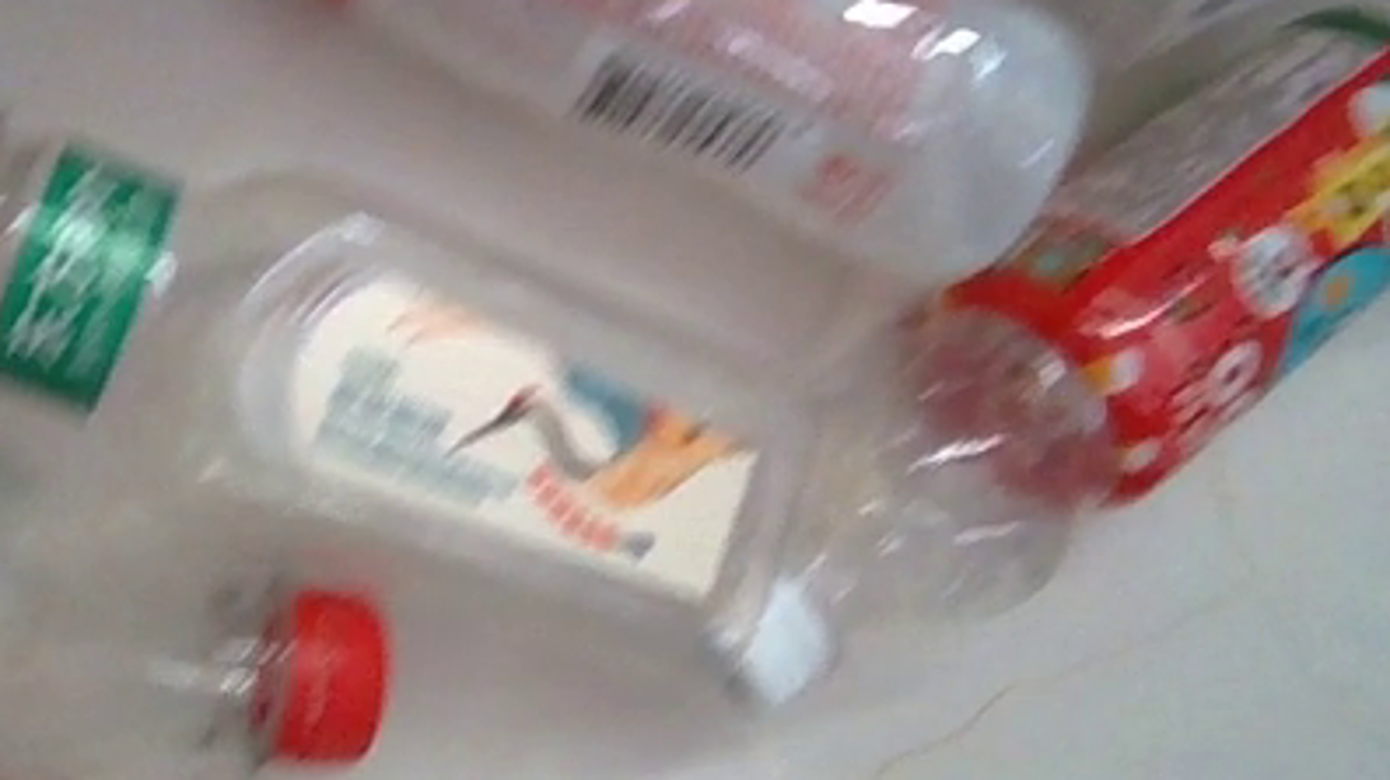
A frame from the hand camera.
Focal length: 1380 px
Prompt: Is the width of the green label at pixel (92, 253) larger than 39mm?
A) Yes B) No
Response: B

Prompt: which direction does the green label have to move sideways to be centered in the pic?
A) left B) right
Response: B

